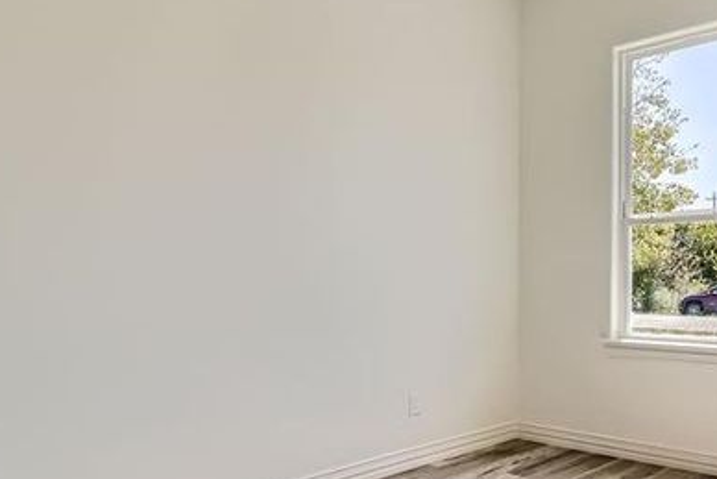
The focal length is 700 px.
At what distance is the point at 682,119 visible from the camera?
12.1 feet

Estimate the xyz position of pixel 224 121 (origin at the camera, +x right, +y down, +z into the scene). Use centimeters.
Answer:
(-51, -49, 327)

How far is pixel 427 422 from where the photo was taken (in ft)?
12.7

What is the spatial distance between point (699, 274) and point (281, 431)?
2287mm

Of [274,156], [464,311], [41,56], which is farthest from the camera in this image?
[464,311]

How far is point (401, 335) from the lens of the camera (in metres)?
3.80

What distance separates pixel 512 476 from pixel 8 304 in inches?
91.0

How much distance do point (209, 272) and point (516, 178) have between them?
213 cm

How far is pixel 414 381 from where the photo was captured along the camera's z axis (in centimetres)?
384

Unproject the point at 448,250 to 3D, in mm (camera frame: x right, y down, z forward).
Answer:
(545, 69, 4052)

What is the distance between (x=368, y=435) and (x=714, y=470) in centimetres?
182

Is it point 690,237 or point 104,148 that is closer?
point 104,148

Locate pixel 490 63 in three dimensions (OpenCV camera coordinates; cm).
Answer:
(85, -108, 436)

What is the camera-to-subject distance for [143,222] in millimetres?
3041

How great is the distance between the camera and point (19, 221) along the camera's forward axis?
278 cm

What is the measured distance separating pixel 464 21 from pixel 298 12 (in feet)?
3.80

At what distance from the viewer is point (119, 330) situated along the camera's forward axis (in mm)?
2963

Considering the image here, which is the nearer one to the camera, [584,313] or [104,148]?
[104,148]

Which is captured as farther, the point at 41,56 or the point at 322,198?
the point at 322,198

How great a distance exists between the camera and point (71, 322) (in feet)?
9.38

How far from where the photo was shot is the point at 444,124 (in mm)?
4093

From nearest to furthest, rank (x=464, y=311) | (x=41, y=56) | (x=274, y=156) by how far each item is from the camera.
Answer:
(x=41, y=56), (x=274, y=156), (x=464, y=311)

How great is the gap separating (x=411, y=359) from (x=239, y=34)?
1.79 metres
